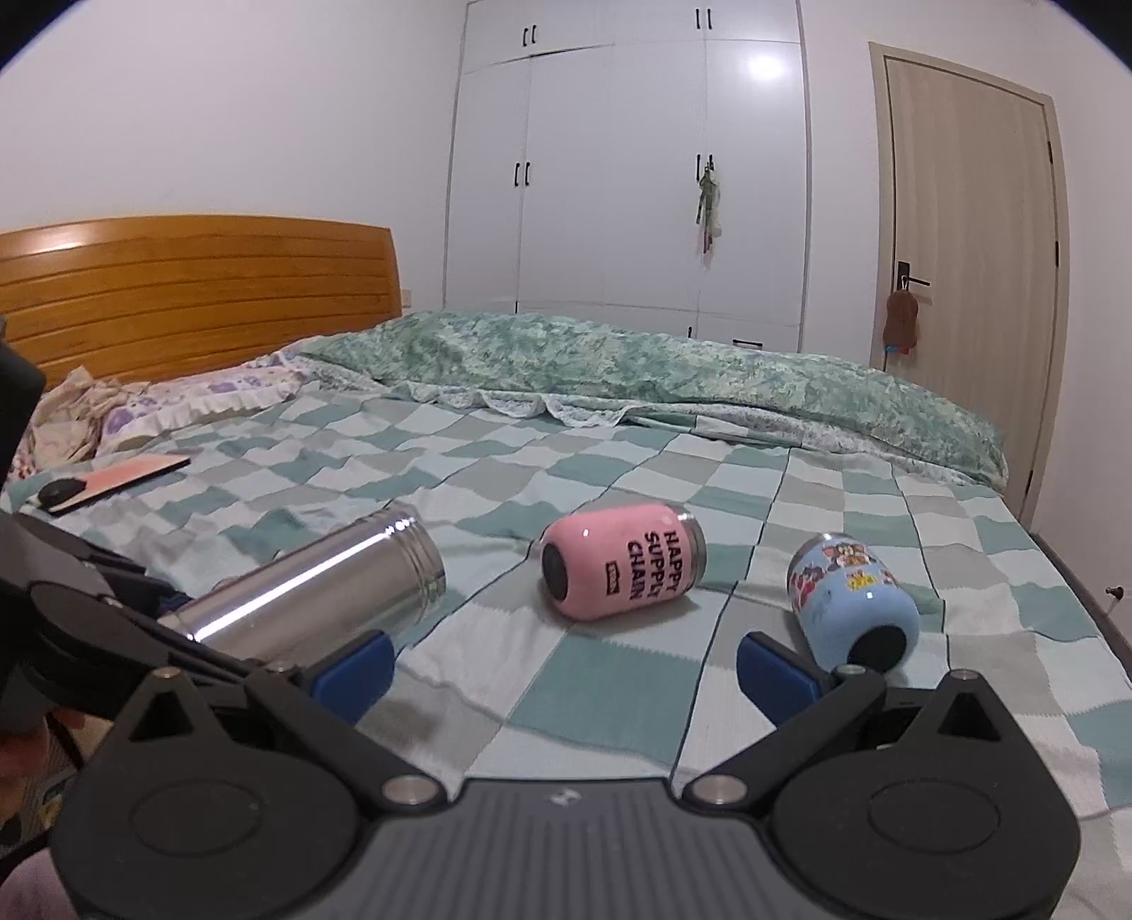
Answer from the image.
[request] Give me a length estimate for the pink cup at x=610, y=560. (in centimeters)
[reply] Roughly 12.7 cm.
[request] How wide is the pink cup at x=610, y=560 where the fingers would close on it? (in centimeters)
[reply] Roughly 7.7 cm.
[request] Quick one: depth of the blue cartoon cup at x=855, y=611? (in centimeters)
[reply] Roughly 29.4 cm.
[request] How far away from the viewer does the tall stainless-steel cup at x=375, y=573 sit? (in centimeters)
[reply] Roughly 22.0 cm.
